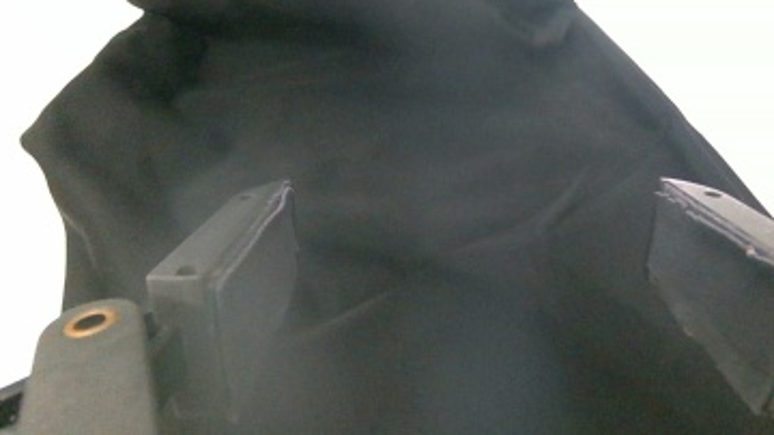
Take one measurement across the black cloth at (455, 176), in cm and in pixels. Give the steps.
Real size: about 23.2 cm
Endpoints: (48, 176), (736, 176)
Size in the image = 736 - 48 = 688 px
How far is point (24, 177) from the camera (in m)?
0.189
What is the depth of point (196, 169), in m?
0.173
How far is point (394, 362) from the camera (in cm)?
11.0
